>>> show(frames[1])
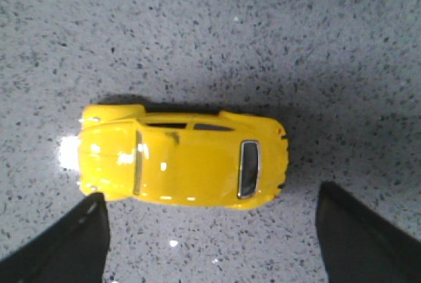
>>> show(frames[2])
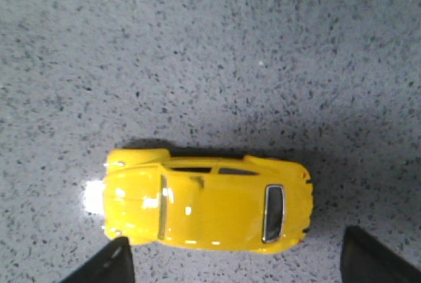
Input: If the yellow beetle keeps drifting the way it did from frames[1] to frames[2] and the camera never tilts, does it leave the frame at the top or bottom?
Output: bottom
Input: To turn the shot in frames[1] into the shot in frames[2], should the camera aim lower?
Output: no
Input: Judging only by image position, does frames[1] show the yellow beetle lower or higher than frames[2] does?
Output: higher
